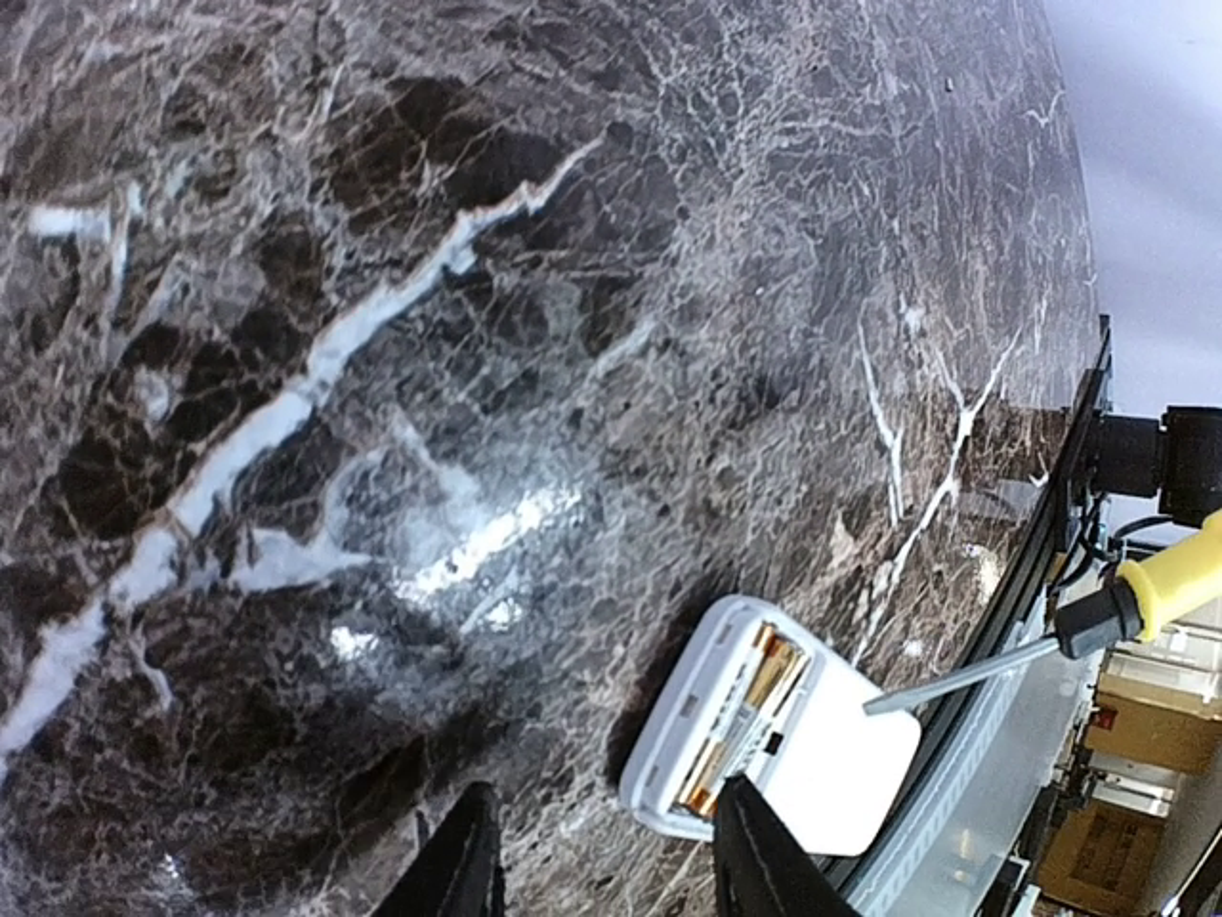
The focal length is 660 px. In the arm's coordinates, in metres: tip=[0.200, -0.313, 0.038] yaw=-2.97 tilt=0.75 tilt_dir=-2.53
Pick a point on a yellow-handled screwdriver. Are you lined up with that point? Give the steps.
Yellow-handled screwdriver: pixel (1156, 591)
Spot straight below the gripper: (519, 745)
Error right in the picture ~ 0.099 m
Error up in the picture ~ 0.022 m
Picture right, in the arm's axes = (cos(yaw), sin(yaw)) = (cos(-2.97), sin(-2.97)) = (-0.985, -0.171)
Picture up, in the arm's axes = (-sin(yaw), cos(yaw)) = (0.171, -0.985)
Move = error right * picture right + error up * picture up = 0.099 * (-0.985, -0.171) + 0.022 * (0.171, -0.985) = (-0.094, -0.039) m
Target = tip + move = (0.200, -0.313) + (-0.094, -0.039) = (0.106, -0.352) m
Length of the move = sqrt((-0.094)**2 + (-0.039)**2) = 0.102 m
Lined up (within 0.02 m)? 0.102 >= 0.02, so no
